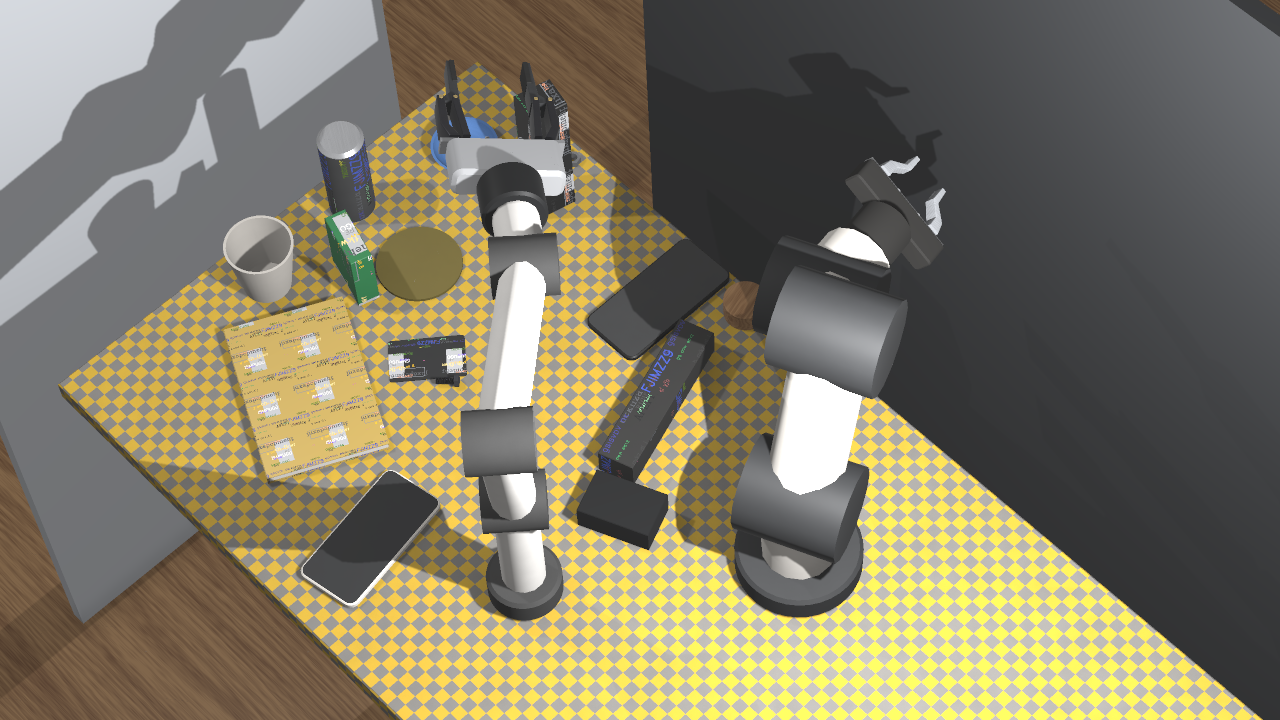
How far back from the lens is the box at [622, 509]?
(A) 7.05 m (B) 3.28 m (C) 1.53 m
B
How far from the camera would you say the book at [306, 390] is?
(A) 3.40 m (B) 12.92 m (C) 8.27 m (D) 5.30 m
A
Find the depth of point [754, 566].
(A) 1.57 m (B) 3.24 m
B
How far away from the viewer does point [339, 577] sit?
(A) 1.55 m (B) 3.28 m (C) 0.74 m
B
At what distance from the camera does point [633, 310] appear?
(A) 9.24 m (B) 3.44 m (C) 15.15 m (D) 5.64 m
B
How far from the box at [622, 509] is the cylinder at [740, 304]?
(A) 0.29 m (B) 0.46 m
A
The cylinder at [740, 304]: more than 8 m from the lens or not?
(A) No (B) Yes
A
